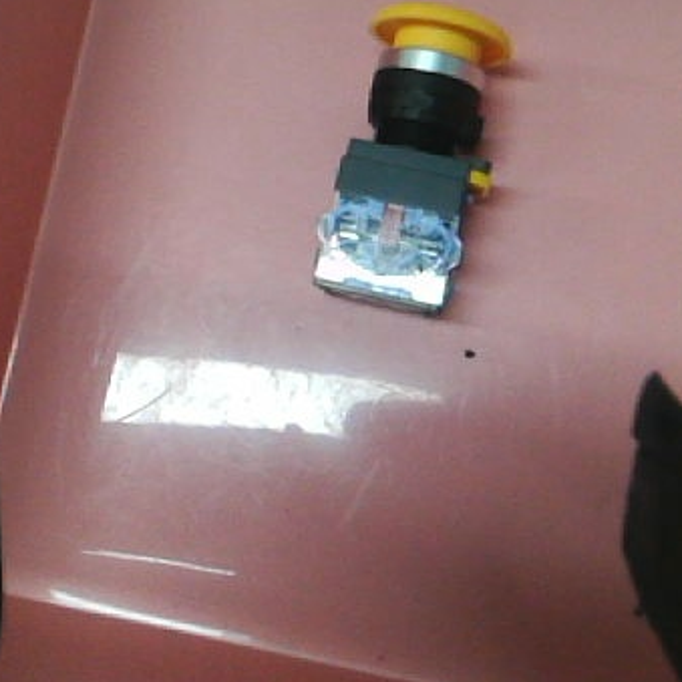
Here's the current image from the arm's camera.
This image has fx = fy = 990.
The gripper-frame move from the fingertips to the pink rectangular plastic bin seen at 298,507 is 0.0 cm to the left, 9.2 cm down and 12.4 cm forward.
